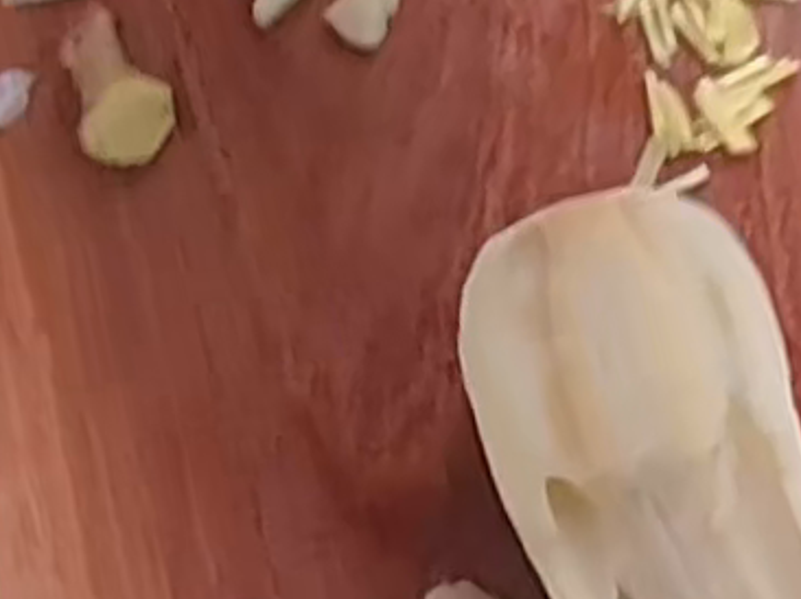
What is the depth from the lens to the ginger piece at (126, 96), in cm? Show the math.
Edge pixels: (97, 3), (132, 168)
Physical size across the view: about 4.8 cm
Apparent size = sqrt((132 - 97)^2 + (168 - 3)^2) = 169 px
Focal length: about 1340 px
Distance from the camera = focal length * physical size / apparent size = 1340 * 4.8 / 169 = 38.1 cm
